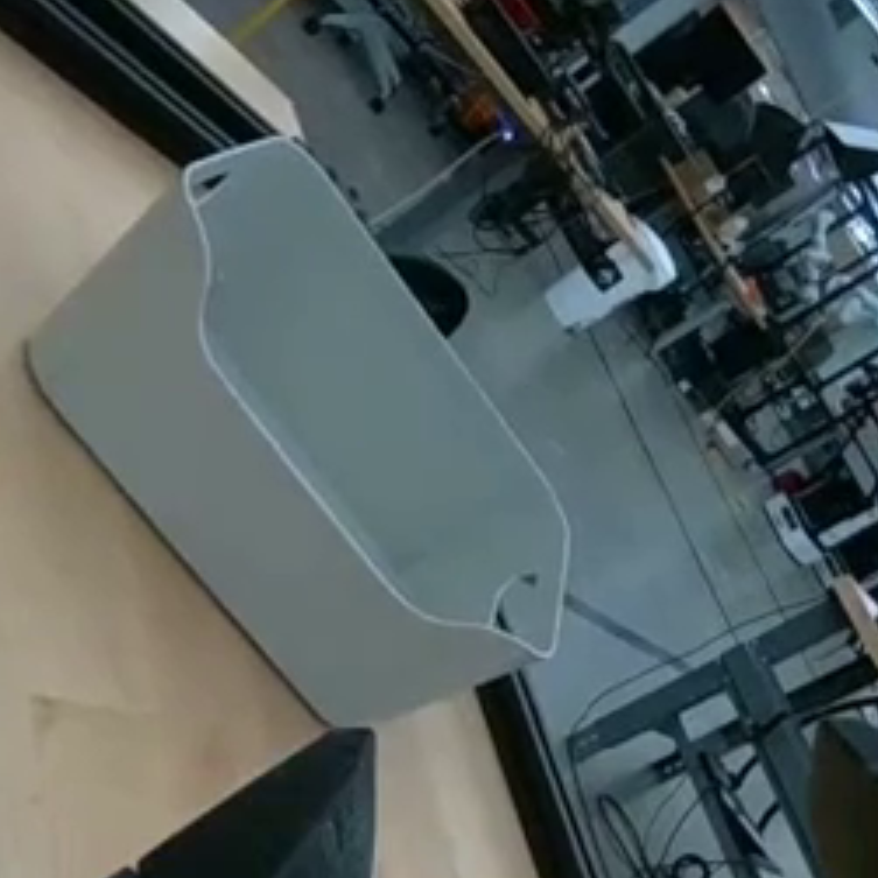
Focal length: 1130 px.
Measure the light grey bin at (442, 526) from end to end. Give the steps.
Physical size ≈ 18.2 cm
Endpoints: (139, 223), (483, 681)
Size in the image = √((483 − 139)² + (681 − 223)²) = 573 px
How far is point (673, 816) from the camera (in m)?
3.030
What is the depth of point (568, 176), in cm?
274.8
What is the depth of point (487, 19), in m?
2.449
